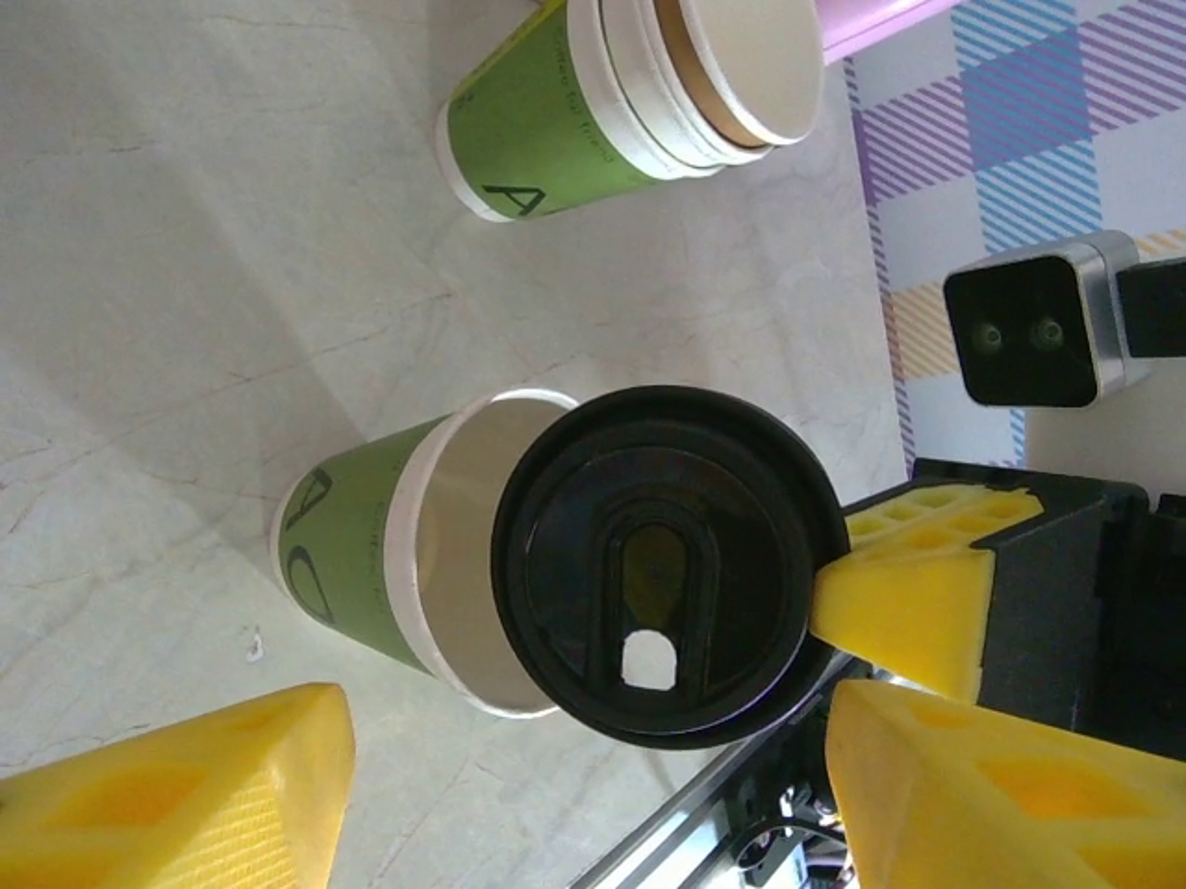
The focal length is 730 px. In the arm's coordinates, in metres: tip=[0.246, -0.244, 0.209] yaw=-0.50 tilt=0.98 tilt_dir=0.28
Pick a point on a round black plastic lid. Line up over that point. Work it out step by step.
Round black plastic lid: at (649, 556)
Spot straight below the gripper: (133, 635)
Gap right in the image ≈ 0.064 m
Gap up in the image ≈ 0.022 m
Image right, in the arm's axes = (cos(yaw), sin(yaw)) = (cos(-0.50), sin(-0.50)) = (0.878, -0.479)
Image up, in the arm's axes = (-sin(yaw), cos(yaw)) = (0.479, 0.878)
Move = gap right × image right + gap up × image up = 0.064 × (0.878, -0.479) + 0.022 × (0.479, 0.878) = (0.067, -0.011) m
Target = tip + move = (0.246, -0.244) + (0.067, -0.011) = (0.313, -0.255) m
Length of the move = √(0.067² + (-0.011)²) = 0.068 m
Lined up before the move (within 0.02 m)? 0.068 ≥ 0.02, so no
